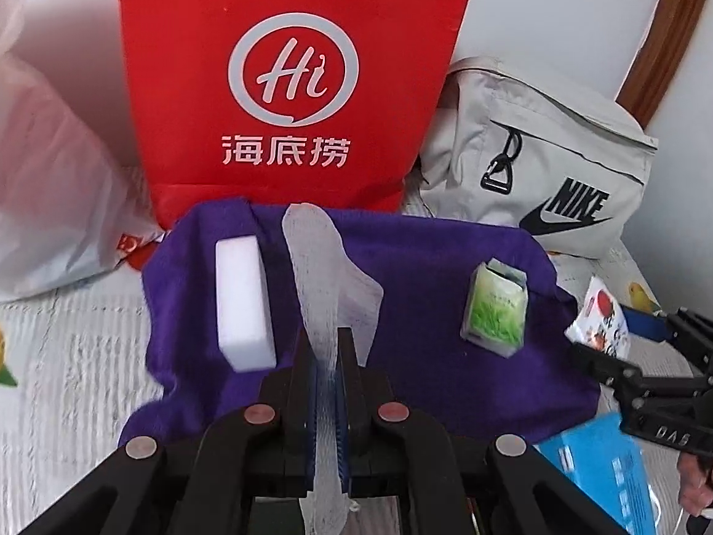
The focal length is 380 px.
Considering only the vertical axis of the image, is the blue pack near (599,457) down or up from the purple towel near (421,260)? down
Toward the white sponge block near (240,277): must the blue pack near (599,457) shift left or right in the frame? left
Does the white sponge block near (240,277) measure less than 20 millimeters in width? no
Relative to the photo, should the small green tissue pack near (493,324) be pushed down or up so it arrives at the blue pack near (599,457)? down
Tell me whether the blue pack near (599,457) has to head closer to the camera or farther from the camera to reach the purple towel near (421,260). farther
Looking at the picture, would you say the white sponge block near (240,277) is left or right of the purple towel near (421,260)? left
